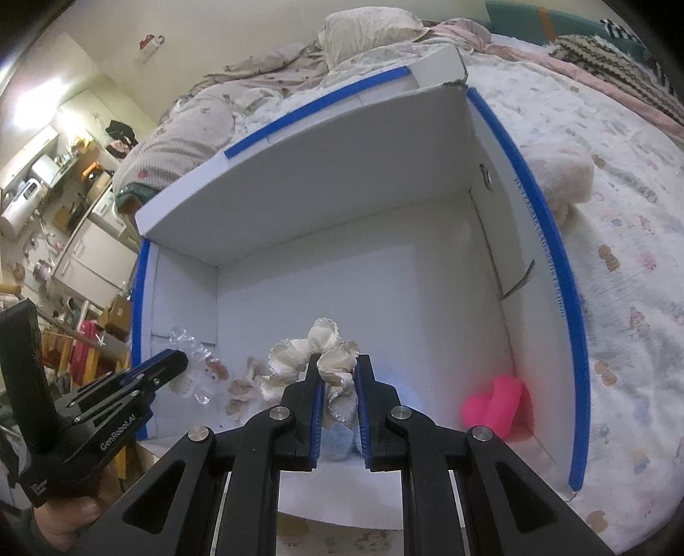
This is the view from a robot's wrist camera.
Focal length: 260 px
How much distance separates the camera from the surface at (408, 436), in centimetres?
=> About 7 cm.
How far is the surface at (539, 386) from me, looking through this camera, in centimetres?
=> About 12 cm.
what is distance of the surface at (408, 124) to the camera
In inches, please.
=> About 6 in.
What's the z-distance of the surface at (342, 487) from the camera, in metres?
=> About 0.13 m.
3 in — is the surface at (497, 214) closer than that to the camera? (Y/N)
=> N.
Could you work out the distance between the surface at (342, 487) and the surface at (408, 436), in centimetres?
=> About 10 cm.
